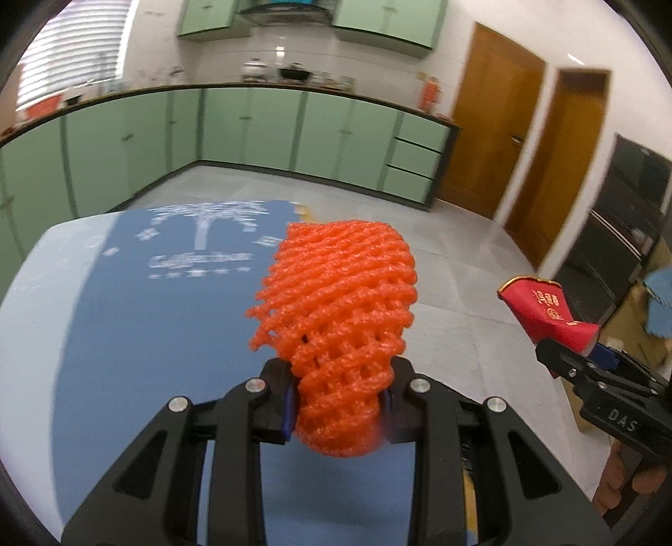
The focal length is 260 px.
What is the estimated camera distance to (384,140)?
172.2cm

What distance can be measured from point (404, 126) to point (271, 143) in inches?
40.96

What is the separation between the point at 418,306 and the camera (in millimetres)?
1085

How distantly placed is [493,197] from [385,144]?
4.725 ft

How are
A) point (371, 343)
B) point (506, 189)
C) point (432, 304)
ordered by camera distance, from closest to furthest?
point (371, 343) → point (432, 304) → point (506, 189)

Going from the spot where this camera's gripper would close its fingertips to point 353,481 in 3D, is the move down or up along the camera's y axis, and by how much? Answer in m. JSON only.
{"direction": "down", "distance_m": 0.112}

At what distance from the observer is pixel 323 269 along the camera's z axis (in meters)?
0.101

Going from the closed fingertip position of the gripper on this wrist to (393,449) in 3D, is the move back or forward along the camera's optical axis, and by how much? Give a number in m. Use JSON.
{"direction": "forward", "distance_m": 0.035}

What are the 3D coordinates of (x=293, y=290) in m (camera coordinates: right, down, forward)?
(-0.017, 0.006, 0.097)

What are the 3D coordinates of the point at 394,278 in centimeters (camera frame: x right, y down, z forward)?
(2.1, 0.1, 9.6)

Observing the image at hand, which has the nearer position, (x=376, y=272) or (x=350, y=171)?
(x=376, y=272)

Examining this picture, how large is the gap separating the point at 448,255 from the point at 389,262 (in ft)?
5.161

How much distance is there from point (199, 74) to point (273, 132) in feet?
4.676

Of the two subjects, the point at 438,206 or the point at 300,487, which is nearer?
the point at 300,487

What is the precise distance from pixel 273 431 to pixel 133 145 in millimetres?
1870

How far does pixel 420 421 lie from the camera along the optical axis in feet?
0.208

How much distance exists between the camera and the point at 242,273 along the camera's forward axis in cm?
28.5

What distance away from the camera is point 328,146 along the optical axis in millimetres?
1804

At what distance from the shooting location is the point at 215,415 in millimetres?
64

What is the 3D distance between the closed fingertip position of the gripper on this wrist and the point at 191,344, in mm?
149

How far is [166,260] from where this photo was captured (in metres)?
0.269

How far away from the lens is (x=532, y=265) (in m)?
1.781

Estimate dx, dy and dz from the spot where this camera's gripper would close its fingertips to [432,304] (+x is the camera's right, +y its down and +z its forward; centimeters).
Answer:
(43.3, 9.8, 98.7)

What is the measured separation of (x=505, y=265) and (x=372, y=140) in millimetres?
1359

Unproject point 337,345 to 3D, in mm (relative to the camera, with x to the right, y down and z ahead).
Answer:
(0, 23, 83)

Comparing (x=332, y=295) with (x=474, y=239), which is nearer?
(x=332, y=295)

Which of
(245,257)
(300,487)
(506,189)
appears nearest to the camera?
(300,487)
